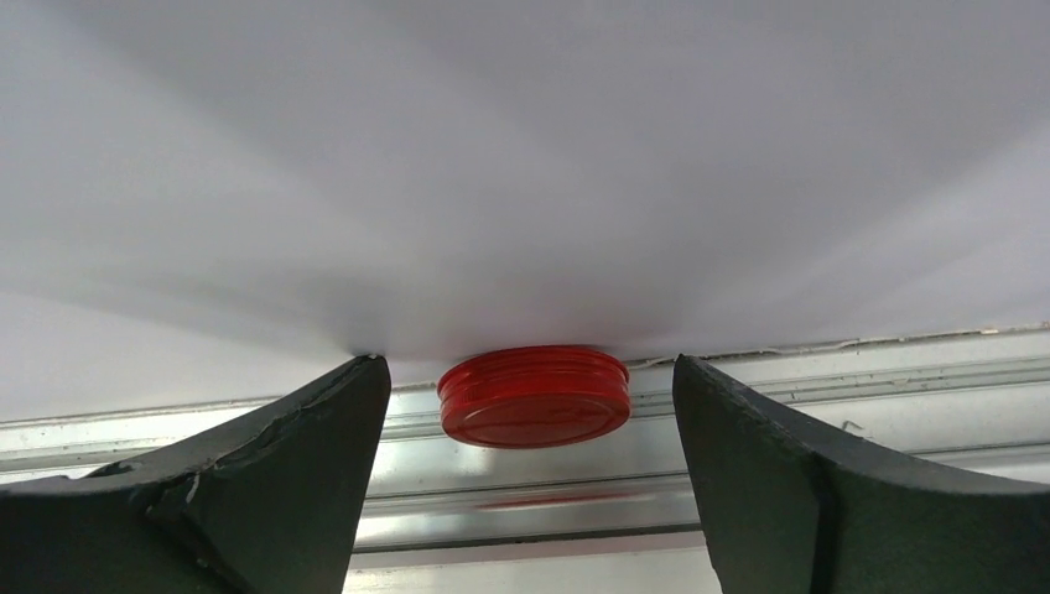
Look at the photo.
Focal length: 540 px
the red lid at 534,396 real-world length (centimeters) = 5.3
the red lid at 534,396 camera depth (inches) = 5.6
